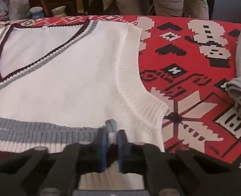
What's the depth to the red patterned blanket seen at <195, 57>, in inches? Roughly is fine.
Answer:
Around 10 inches.
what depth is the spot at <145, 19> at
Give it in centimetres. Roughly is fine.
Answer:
Depth: 35 centimetres.
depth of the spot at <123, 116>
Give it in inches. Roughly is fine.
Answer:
It's roughly 7 inches from the lens.
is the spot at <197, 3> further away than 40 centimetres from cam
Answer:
Yes
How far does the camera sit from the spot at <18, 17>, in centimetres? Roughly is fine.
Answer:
162 centimetres from the camera.
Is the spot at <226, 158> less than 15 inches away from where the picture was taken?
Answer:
Yes
